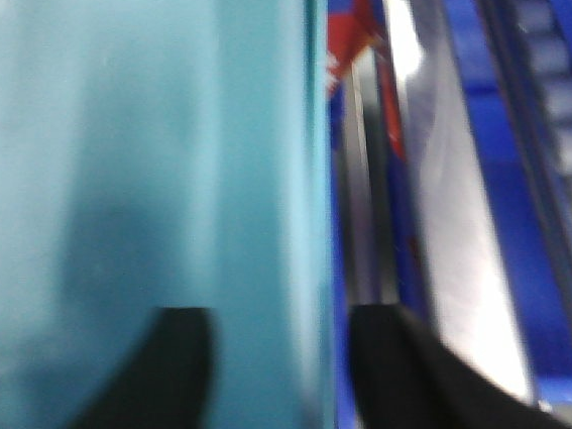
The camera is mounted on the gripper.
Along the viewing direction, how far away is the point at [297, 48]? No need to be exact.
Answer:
Roughly 20 cm.
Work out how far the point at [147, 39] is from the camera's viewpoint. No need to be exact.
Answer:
Roughly 23 cm.
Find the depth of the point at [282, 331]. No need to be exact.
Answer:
Roughly 20 cm.
